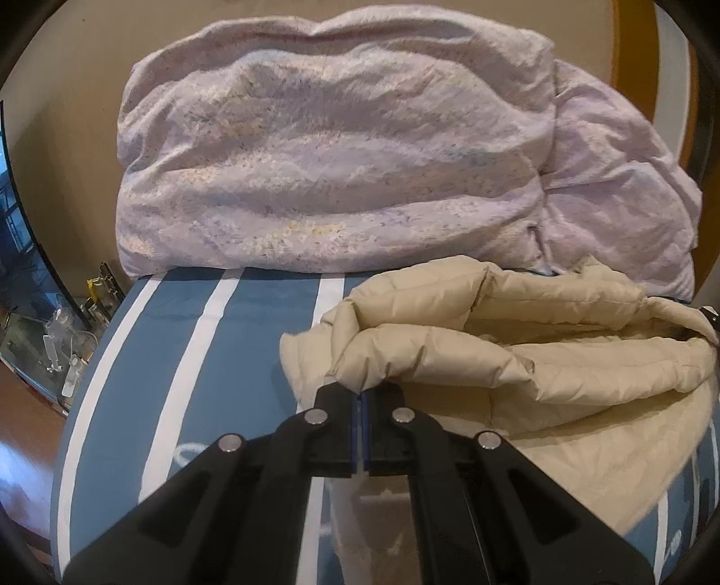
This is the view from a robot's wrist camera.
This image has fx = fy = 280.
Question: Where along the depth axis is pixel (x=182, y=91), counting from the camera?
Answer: 21.8 centimetres

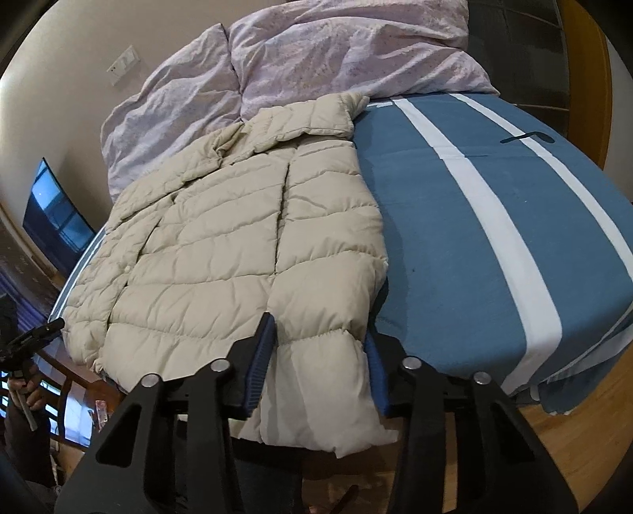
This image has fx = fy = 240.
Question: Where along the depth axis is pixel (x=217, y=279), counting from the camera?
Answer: 14.5 centimetres

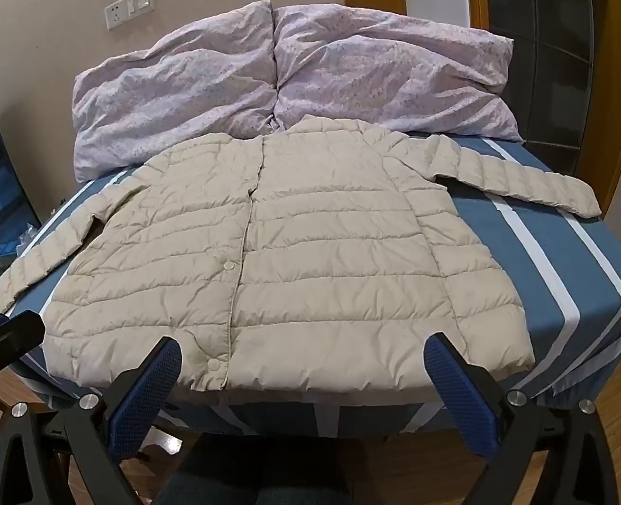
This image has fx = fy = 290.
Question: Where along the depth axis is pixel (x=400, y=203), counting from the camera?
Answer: 33.1 centimetres

